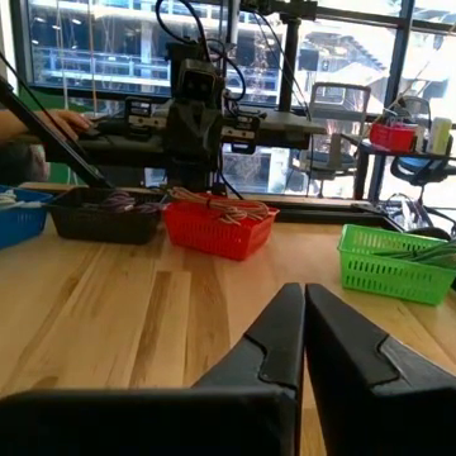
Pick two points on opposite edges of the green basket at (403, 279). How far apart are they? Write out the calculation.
Physical span: about 14.0 cm
Edges: (340, 253), (455, 276)
Span in pixels = sqrt((455 - 340)^2 + (276 - 253)^2) = 117 px
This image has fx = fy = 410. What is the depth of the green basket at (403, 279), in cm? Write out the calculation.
Depth = focal length * physical span / span in pixels = 410 * 14.0 / 117 = 49.1 cm
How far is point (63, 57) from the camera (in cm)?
310.5
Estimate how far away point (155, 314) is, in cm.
44.5
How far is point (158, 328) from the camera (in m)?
0.421
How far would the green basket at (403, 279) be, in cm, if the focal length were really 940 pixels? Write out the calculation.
Depth = focal length * physical span / span in pixels = 940 * 14.0 / 117 = 112.5 cm
